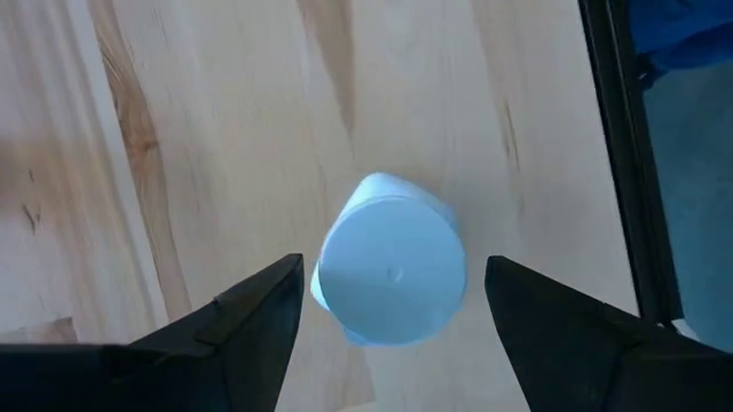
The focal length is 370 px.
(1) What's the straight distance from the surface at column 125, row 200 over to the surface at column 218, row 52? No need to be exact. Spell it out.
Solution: Eight centimetres.
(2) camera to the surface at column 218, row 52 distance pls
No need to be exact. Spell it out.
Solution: Seventeen centimetres.
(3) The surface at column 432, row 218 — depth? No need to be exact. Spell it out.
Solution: Nine centimetres.
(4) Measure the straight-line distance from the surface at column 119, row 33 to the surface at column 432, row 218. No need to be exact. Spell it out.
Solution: Eighteen centimetres.
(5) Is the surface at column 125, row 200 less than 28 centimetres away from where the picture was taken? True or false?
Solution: True.
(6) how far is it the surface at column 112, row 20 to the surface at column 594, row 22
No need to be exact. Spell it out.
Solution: Twenty-three centimetres.
